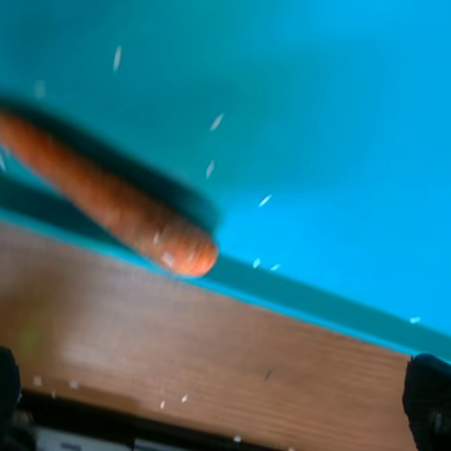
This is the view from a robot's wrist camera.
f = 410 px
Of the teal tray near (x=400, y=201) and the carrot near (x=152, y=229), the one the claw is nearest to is the carrot.
